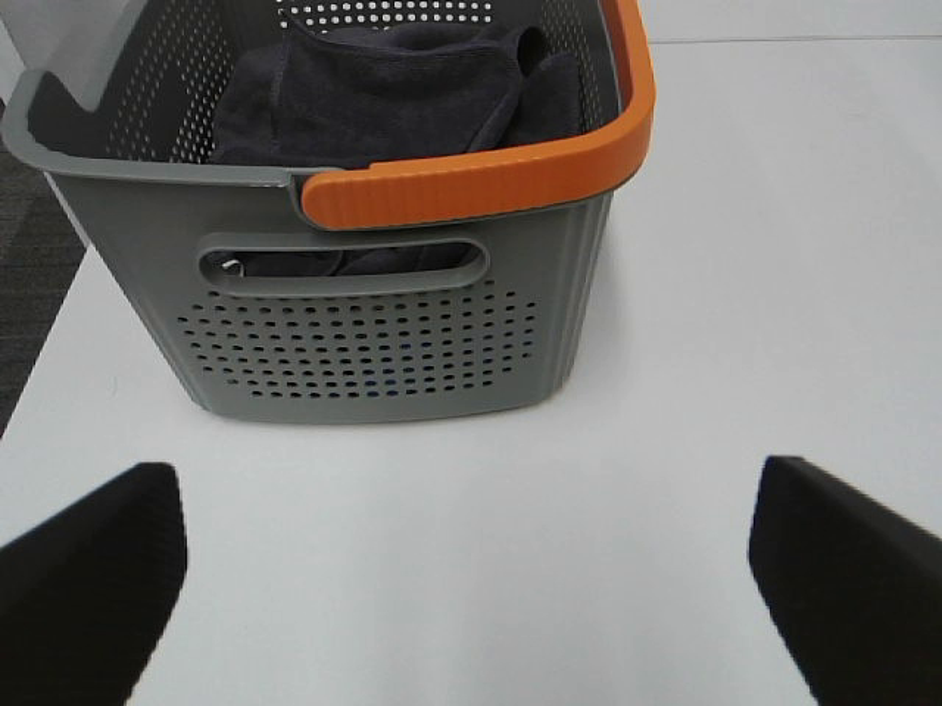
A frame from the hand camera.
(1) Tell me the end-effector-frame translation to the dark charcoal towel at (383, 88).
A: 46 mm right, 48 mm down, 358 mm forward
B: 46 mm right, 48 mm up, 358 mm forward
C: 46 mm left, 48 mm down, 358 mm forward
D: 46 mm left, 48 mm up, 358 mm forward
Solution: D
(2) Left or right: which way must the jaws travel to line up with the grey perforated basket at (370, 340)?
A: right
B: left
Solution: B
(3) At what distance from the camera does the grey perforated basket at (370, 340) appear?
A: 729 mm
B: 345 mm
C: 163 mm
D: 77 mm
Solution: B
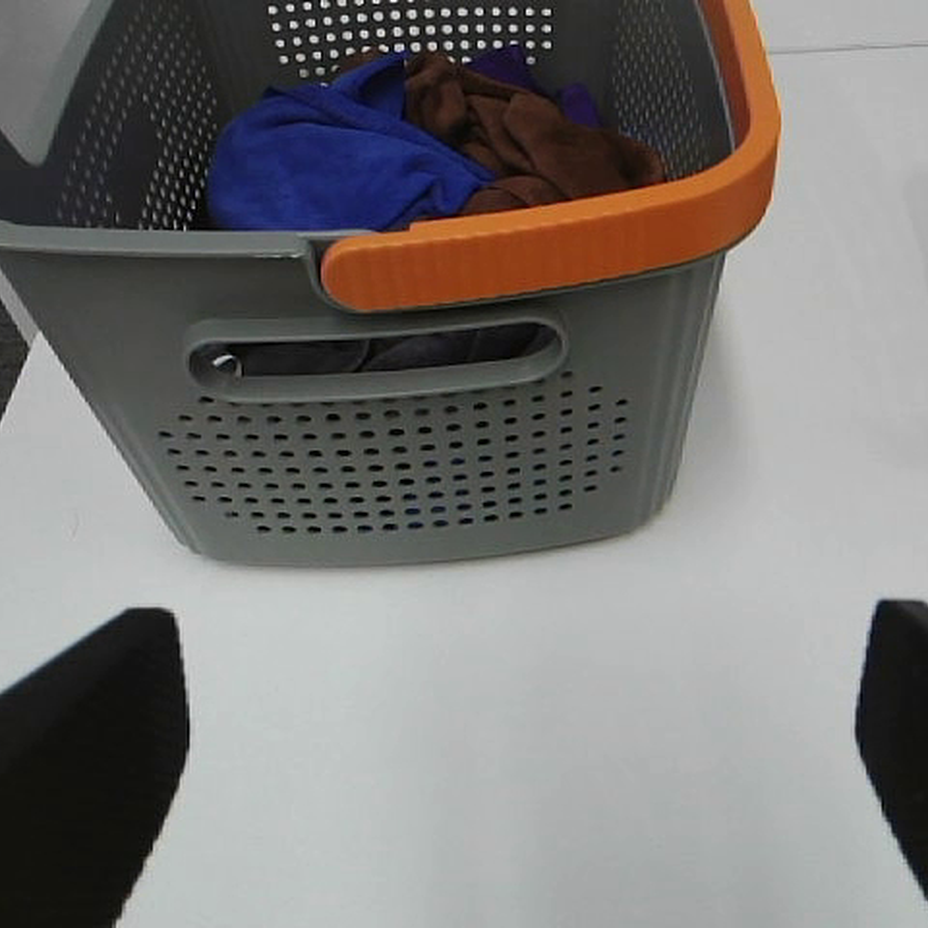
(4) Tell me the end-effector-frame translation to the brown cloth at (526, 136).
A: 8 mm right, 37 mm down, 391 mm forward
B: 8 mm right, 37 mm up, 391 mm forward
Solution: B
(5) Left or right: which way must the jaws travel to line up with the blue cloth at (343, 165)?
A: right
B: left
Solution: B
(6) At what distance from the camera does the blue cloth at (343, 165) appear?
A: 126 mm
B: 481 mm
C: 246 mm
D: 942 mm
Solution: B
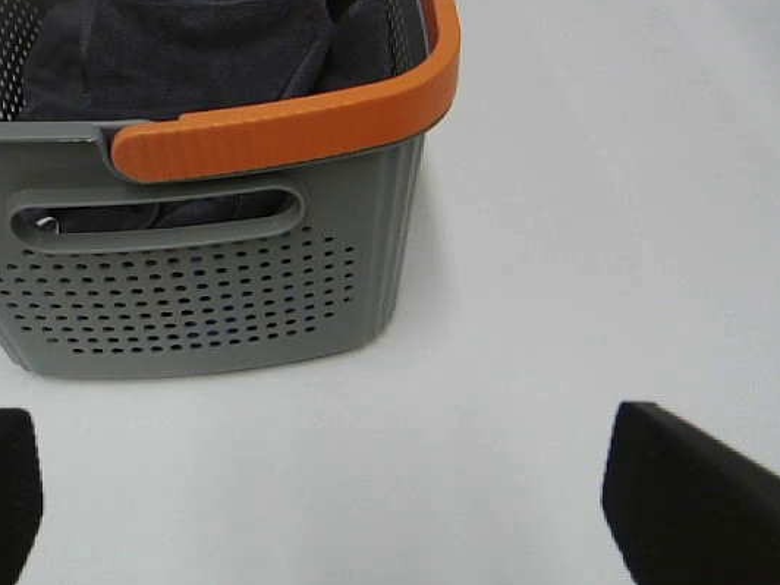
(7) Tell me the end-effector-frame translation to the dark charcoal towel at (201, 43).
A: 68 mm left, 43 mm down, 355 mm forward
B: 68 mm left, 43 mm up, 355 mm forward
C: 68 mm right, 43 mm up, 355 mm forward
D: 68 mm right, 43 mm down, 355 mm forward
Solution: B
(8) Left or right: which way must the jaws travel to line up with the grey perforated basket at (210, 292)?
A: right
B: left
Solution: B
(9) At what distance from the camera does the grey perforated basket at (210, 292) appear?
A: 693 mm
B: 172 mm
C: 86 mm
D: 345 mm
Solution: D
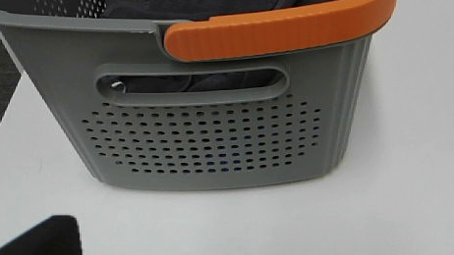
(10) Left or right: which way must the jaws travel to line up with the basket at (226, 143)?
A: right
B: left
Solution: B
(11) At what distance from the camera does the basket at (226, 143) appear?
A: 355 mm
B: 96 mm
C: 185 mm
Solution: A
